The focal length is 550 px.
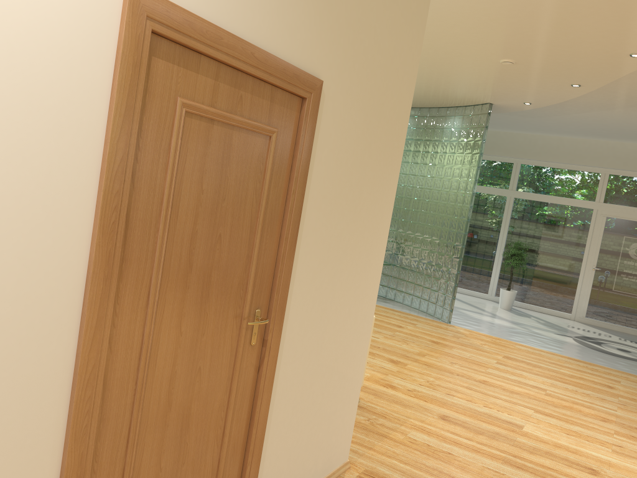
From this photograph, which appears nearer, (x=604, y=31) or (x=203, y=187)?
(x=203, y=187)

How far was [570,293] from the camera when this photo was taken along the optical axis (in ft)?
35.6

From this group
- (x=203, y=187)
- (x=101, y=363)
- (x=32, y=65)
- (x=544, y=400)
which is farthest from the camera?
(x=544, y=400)

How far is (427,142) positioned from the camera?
9287 millimetres

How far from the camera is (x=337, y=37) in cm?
240

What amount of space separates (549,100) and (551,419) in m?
4.31

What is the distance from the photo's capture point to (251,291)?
221cm

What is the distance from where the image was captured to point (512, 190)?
1140 cm

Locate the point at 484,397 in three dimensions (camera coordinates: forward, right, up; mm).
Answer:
(5225, 1576, -1500)

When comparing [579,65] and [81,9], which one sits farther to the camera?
[579,65]

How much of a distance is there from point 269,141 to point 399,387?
11.7ft

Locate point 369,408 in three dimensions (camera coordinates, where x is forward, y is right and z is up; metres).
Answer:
(4.46, 0.41, -1.37)

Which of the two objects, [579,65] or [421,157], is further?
[421,157]

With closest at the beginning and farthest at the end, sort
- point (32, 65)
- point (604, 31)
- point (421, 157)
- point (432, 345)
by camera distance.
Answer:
point (32, 65), point (604, 31), point (432, 345), point (421, 157)

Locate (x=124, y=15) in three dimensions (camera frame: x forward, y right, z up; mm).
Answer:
(1462, -514, 591)

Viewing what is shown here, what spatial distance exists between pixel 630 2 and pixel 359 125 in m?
2.61

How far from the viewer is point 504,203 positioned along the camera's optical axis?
1151 centimetres

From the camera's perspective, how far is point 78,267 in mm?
1503

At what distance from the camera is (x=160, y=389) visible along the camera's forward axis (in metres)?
1.88

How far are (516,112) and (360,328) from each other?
7296 millimetres

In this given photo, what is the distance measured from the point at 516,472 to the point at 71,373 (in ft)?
10.6

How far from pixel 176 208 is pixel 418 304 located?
7.73 m

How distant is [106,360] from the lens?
1.66 metres
